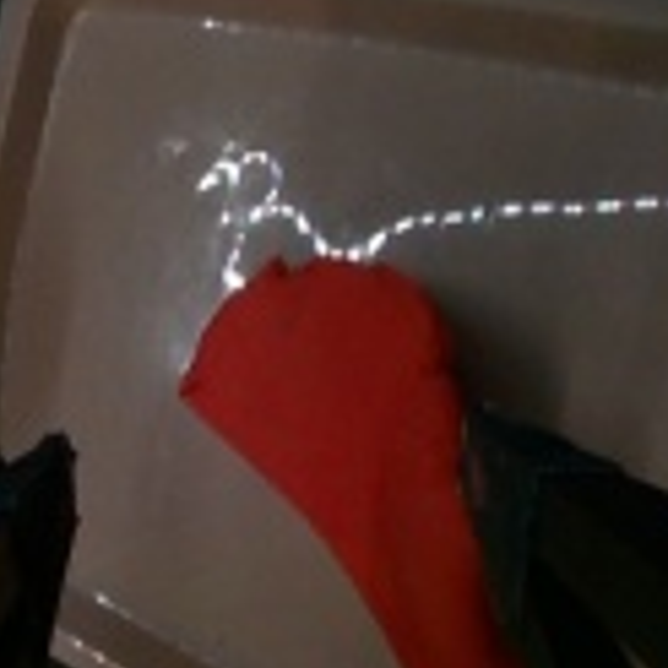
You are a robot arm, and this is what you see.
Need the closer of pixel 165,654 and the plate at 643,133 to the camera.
Going with the plate at 643,133.
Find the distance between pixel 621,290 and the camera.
I'd say 19.2 cm.
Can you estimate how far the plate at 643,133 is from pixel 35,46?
Estimated: 16.6 cm.
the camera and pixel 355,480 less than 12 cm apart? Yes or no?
no
